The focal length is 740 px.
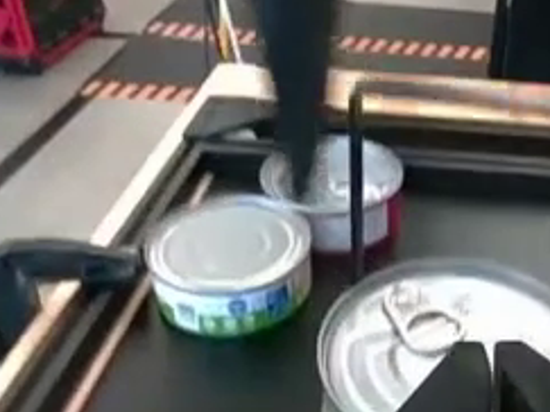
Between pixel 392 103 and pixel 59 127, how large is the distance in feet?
6.580

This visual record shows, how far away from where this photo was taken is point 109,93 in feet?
8.510

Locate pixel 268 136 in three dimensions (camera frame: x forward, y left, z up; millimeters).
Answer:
(549, 2, 50)

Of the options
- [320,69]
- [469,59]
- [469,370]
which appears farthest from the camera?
[469,59]

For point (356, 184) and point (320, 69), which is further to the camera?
point (356, 184)

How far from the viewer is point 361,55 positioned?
2650mm

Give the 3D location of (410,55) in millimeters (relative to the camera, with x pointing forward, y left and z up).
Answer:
(2633, -493, 543)

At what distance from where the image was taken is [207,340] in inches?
15.17

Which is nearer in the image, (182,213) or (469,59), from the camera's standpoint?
(182,213)

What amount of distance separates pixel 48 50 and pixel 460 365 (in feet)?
9.292

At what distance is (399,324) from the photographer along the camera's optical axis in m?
0.232

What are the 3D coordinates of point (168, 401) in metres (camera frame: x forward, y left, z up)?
(0.353, 0.048, -0.091)

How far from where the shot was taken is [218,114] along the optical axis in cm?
55.7

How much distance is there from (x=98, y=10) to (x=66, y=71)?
40.7 centimetres

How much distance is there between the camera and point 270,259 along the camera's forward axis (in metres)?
0.395

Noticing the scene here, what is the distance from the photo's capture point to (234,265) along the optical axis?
393 millimetres

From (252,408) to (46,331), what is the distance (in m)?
0.113

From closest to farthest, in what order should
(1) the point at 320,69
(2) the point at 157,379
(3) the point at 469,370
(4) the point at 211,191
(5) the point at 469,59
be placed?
(3) the point at 469,370 → (1) the point at 320,69 → (2) the point at 157,379 → (4) the point at 211,191 → (5) the point at 469,59

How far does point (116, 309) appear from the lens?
0.409 meters

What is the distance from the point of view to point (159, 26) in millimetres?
3063

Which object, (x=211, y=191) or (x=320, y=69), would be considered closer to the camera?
(x=320, y=69)

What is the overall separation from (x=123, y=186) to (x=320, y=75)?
2.026 m

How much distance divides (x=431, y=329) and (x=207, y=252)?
0.193 metres
